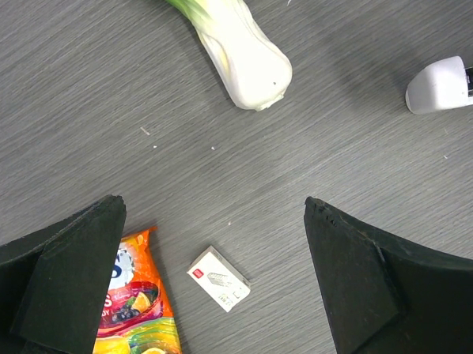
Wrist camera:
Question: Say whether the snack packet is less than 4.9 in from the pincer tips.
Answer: No.

